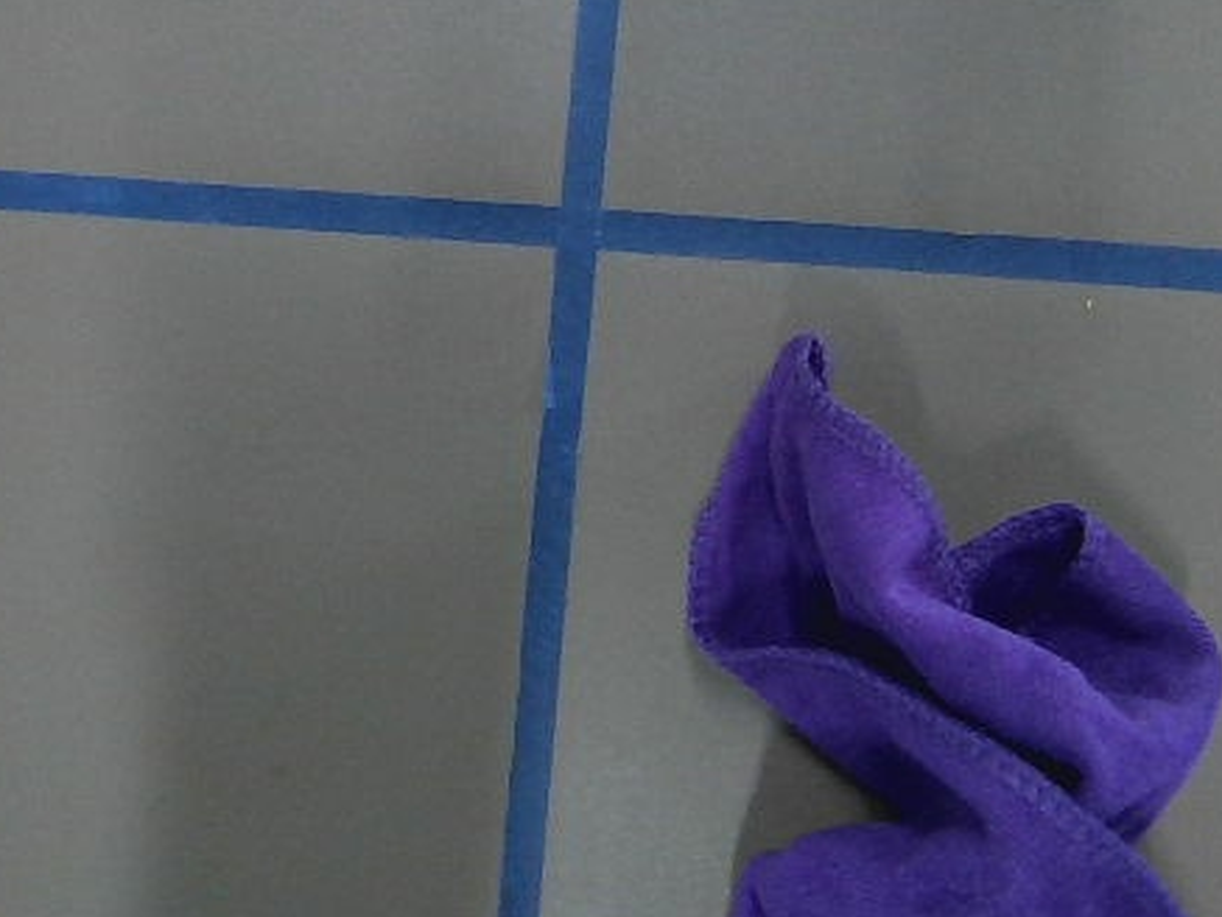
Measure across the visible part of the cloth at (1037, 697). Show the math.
True size ≈ 9.6 cm
Edges: (762, 697), (1217, 697)
Size in pixels = 1217 - 762 = 455 px
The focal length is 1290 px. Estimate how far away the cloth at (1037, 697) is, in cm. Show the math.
Depth = focal length · true size / size in pixels = 1290 · 9.6 / 455 = 27.2 cm
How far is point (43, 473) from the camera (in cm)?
32.7
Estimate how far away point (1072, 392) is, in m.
0.306
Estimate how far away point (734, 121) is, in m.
0.313
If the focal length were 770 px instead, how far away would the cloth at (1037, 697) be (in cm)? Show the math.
Depth = focal length · true size / size in pixels = 770 · 9.6 / 455 = 16.2 cm
